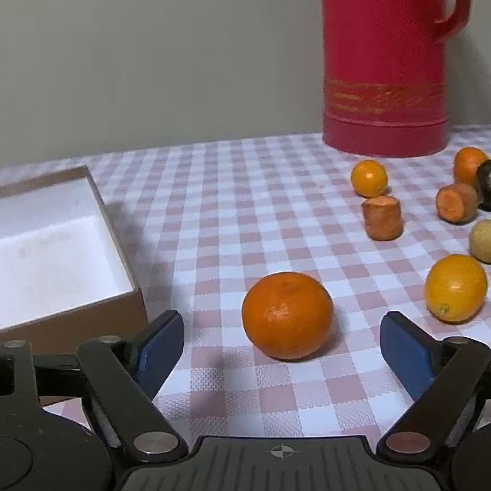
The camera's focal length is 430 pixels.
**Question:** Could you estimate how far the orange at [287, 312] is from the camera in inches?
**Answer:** 7.0

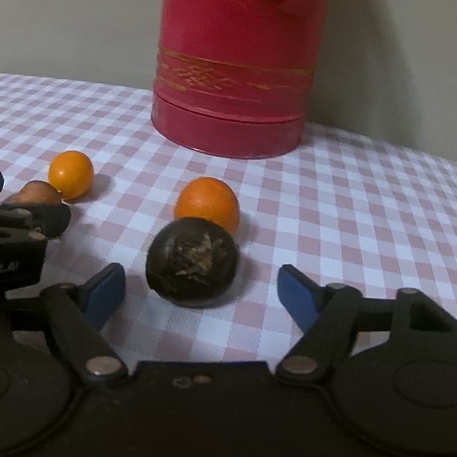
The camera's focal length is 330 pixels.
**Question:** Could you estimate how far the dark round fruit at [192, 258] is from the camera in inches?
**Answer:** 5.5

